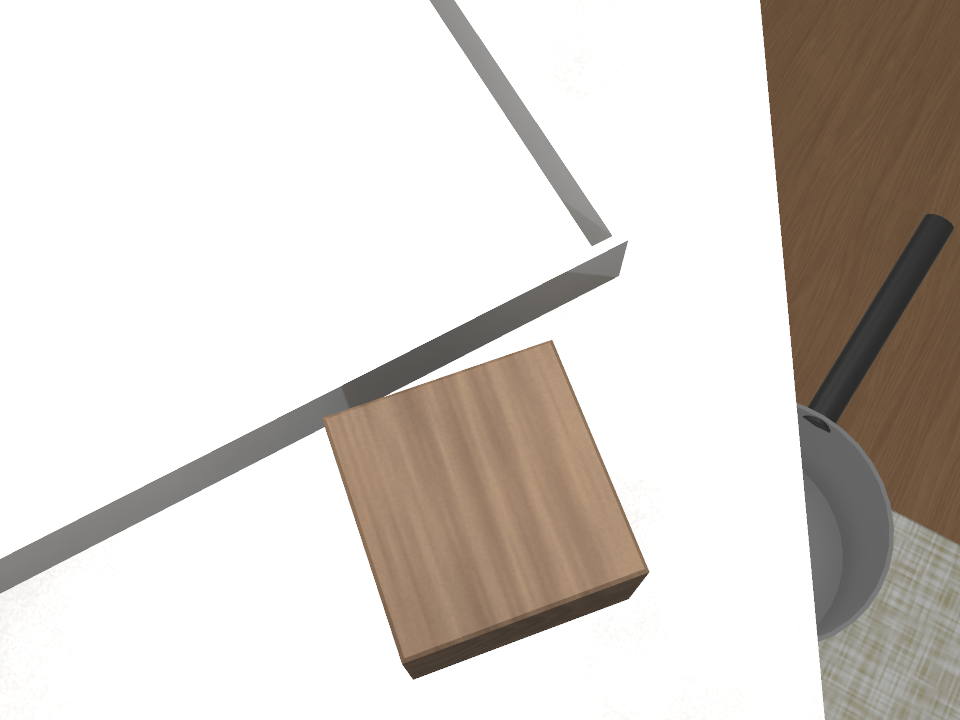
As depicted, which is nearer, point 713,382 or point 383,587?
point 383,587

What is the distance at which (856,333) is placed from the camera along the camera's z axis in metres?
0.754

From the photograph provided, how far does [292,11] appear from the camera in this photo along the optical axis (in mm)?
307

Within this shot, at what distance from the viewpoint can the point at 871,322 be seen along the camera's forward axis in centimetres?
75.1

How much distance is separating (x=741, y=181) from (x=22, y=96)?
197mm

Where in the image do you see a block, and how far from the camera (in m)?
(484, 508), 0.221 m

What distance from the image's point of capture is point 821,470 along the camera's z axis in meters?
0.793

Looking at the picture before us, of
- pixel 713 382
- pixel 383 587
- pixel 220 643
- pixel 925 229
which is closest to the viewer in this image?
pixel 383 587

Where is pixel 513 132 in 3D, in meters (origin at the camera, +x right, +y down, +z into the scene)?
(0.009, -0.061, 0.292)

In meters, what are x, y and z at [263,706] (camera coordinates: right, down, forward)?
(-0.048, 0.077, 0.242)

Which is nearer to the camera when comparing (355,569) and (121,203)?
(355,569)

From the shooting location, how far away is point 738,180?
0.951ft

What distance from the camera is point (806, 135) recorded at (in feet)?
5.388

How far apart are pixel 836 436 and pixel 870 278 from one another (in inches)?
34.93

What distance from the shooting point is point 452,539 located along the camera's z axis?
0.219 metres

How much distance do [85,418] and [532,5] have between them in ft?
0.549

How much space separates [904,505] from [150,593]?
135.2cm

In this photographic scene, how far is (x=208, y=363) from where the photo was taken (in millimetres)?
268
